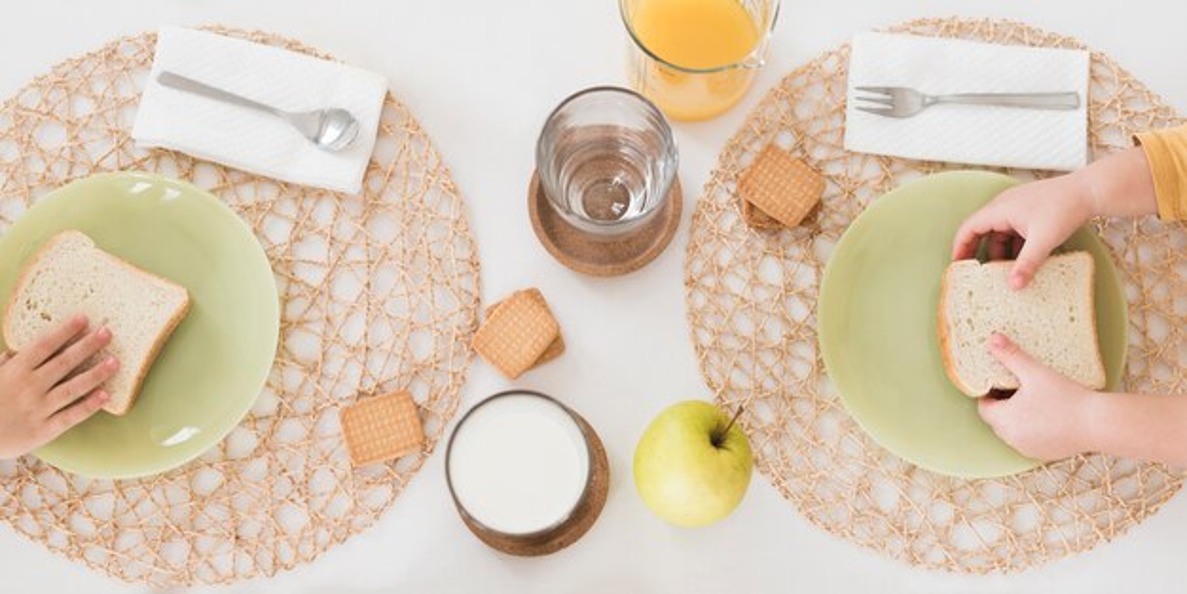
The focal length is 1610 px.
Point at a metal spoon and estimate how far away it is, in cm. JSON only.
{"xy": [304, 122], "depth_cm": 111.2}
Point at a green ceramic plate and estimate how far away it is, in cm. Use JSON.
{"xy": [907, 331], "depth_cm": 109.5}
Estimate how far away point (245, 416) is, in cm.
110.4
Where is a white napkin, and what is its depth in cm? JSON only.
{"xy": [255, 126], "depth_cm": 111.4}
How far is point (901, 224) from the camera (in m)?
1.10
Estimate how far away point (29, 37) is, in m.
1.16
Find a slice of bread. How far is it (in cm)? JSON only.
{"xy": [1021, 319], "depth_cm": 107.7}
